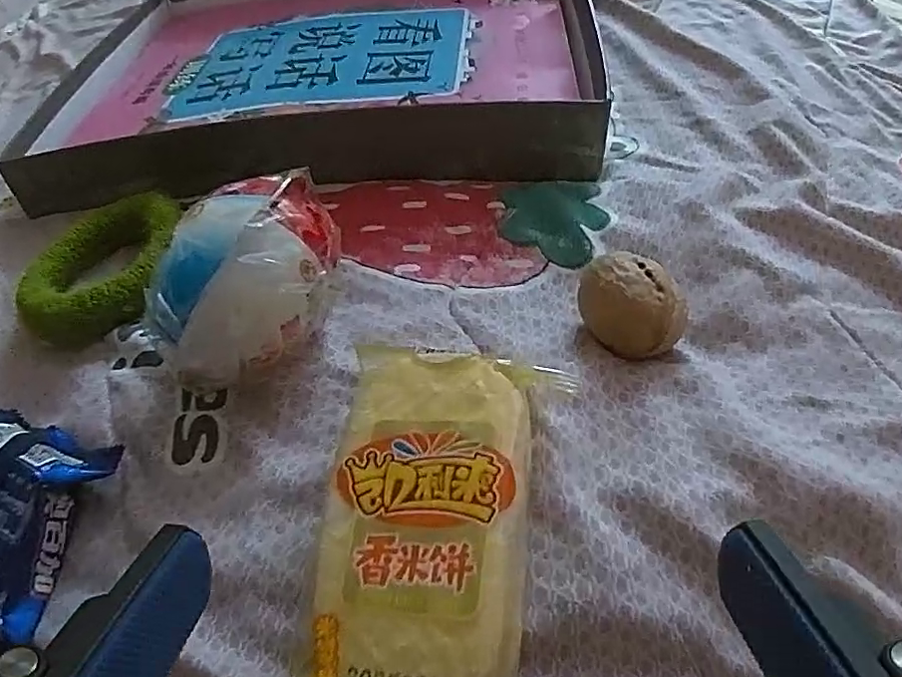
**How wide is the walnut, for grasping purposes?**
3 cm

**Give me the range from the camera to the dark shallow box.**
23 cm

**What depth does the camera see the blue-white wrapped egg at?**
14 cm

